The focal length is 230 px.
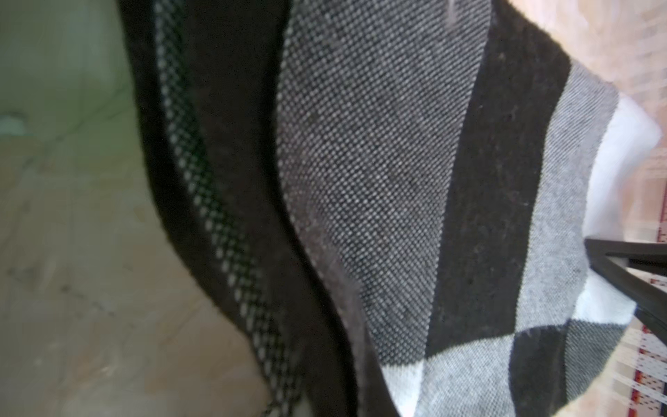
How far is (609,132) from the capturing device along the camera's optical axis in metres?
0.158

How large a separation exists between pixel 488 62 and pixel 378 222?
7.7 centimetres

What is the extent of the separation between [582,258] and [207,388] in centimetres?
23.7

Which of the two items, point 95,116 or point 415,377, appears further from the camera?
point 415,377

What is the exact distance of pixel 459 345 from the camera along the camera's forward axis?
108mm

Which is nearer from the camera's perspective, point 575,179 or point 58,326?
point 58,326

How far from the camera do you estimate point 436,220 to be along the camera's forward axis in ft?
0.306

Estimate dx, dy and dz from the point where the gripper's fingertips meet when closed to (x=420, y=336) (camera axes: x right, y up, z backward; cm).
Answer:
(3.5, 0.0, -0.1)

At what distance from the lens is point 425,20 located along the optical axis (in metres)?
0.076

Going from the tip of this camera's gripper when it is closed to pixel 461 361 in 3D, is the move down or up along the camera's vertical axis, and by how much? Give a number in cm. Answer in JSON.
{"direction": "down", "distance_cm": 1.9}

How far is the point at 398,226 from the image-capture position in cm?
8.6

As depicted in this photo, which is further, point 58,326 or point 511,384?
point 511,384

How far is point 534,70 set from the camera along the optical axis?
0.113 meters

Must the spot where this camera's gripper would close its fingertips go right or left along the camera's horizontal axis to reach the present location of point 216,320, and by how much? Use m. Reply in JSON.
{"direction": "left", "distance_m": 0.042}

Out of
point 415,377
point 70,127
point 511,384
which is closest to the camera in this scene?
point 70,127

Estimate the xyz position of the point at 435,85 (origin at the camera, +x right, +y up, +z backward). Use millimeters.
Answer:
(36, 40, -84)

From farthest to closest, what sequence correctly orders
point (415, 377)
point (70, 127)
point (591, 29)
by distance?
point (591, 29) > point (415, 377) > point (70, 127)

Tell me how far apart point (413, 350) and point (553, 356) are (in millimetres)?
134

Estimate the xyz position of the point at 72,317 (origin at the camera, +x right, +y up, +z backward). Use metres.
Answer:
(-0.073, -0.029, -0.065)

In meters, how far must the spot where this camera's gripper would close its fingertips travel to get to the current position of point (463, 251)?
0.065

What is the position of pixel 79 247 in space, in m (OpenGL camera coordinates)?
(-0.071, -0.011, -0.064)

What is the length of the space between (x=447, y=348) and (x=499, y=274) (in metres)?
0.045

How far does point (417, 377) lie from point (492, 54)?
0.423 ft

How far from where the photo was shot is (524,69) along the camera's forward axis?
4.29 inches

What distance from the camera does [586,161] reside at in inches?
5.93

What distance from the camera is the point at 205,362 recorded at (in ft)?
0.265

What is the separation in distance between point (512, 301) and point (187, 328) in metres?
0.153
